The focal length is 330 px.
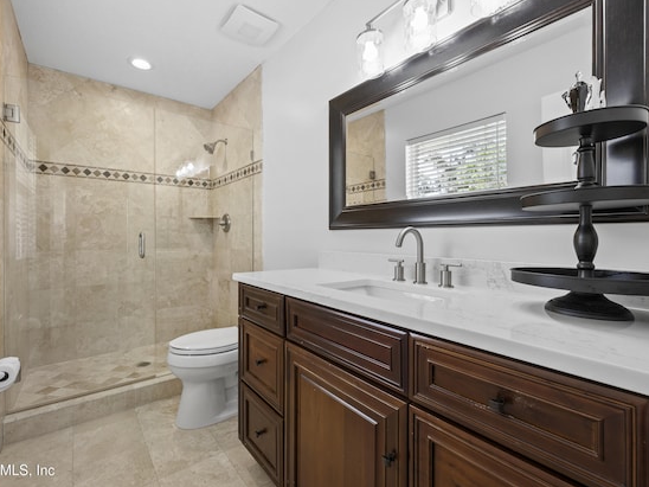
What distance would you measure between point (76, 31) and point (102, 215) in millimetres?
1265

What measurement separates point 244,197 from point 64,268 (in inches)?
57.6

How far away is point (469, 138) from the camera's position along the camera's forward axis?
128cm

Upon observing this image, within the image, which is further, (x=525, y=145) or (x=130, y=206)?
(x=130, y=206)

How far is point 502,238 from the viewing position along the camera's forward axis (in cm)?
117

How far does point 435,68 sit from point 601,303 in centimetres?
102

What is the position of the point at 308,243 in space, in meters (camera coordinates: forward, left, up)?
(2.03, 0.10, 0.00)

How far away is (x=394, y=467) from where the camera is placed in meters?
0.82

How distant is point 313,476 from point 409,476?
45 centimetres

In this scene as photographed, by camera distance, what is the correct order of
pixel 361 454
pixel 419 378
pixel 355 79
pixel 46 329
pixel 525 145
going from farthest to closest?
pixel 46 329, pixel 355 79, pixel 525 145, pixel 361 454, pixel 419 378

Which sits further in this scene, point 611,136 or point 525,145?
point 525,145

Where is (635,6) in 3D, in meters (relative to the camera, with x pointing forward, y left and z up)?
(0.89, -0.79, 0.60)

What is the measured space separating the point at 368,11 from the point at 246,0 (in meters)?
0.71

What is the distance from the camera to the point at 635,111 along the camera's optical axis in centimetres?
75

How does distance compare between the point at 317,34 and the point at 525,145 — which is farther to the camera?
the point at 317,34

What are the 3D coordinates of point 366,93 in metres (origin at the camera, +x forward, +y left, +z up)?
(1.62, -0.20, 0.73)

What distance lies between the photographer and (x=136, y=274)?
267 centimetres

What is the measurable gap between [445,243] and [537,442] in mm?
829

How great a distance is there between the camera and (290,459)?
1191 mm

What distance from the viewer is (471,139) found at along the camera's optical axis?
1.27 meters

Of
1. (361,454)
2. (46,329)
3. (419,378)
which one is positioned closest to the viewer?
(419,378)

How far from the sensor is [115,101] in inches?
104

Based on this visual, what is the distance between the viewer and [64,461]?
1528 millimetres
